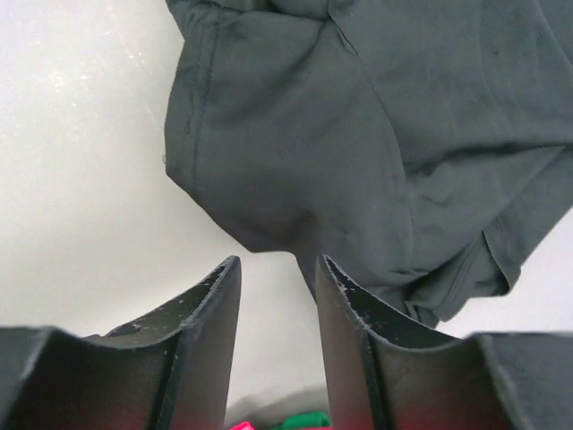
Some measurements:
Distance from the fingertips to the black cloth located at <387, 136>: 11.4 cm.
